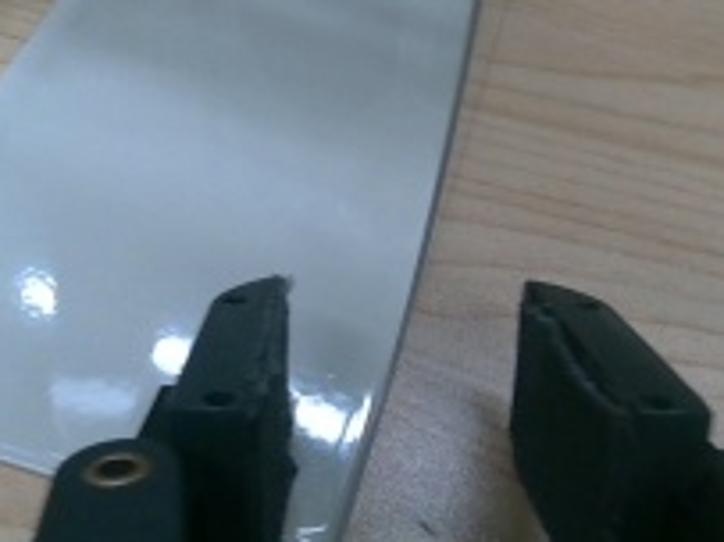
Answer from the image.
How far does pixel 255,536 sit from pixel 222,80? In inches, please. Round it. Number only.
4
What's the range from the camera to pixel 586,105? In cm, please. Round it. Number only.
15
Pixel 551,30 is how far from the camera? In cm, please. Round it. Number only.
16
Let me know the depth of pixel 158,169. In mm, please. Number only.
135
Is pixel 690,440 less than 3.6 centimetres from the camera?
Nope.
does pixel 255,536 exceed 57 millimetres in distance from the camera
Yep.
